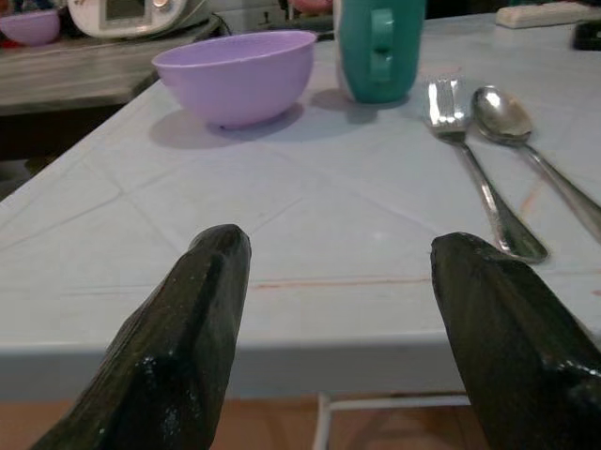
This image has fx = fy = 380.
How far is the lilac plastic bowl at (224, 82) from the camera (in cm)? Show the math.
Physical span ≈ 11.9 cm
Edge pixels: (172, 91), (311, 69)
Span in the image = √((311 - 172)² + (91 - 69)²) = 141 px
Distance from the camera = focal length · physical span / span in the image = 380 · 11.9 / 141 = 32.1 cm
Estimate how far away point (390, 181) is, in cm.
24.9
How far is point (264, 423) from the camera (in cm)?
83.7
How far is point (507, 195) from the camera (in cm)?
22.2
